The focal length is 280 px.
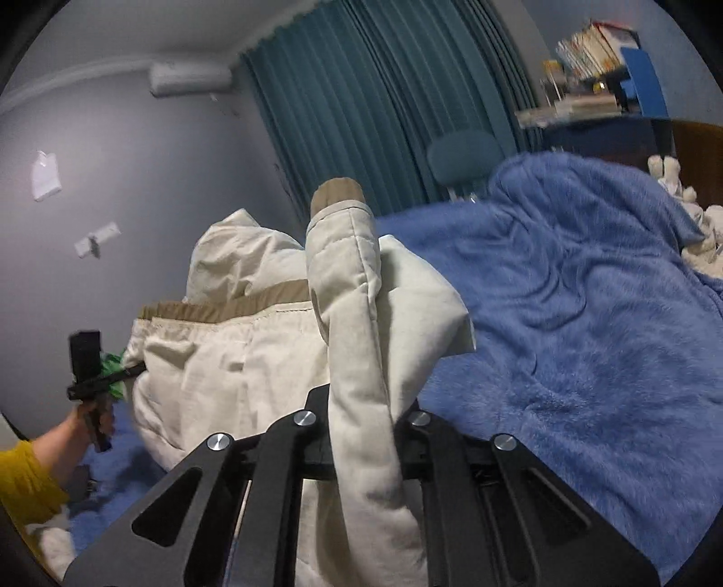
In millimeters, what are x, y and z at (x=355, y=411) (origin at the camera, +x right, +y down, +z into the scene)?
(-2, 36, 82)

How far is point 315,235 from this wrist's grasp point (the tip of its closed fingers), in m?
0.07

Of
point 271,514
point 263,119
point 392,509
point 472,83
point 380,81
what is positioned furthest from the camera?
point 263,119

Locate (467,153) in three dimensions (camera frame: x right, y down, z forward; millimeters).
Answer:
(490, -666, 1107)

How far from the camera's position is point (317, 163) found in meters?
2.18

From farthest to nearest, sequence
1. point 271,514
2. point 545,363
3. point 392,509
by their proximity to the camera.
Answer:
point 545,363, point 392,509, point 271,514

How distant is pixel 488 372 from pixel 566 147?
3.956 feet

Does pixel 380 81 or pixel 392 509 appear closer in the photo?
pixel 392 509

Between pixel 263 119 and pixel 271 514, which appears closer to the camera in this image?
pixel 271 514

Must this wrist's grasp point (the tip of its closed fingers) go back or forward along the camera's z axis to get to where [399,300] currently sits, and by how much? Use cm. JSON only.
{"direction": "back", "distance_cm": 2.1}

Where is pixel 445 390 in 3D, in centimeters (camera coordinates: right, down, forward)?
(11.9, 13.5, 37.1)

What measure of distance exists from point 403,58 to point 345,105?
0.61 metres

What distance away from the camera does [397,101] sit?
168.8 cm

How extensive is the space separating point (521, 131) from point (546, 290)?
65.67 inches

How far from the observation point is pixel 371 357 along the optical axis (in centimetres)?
9.2

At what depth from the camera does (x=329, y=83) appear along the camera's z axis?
1749 mm

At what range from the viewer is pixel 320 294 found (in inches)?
4.52

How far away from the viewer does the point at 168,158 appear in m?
1.42

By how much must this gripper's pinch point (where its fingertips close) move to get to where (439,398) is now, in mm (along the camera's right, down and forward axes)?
(108, 108, 236)

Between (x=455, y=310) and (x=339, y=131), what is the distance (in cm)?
231.2

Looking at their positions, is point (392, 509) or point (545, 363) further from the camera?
point (545, 363)

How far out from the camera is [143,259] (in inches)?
51.16

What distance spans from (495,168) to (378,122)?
3.825ft

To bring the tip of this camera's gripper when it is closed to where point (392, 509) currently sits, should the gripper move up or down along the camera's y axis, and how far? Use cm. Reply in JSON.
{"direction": "down", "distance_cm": 2.9}

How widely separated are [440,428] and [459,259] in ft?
1.99

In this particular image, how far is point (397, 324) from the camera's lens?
0.10 meters

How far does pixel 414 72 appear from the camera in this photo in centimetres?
152.1
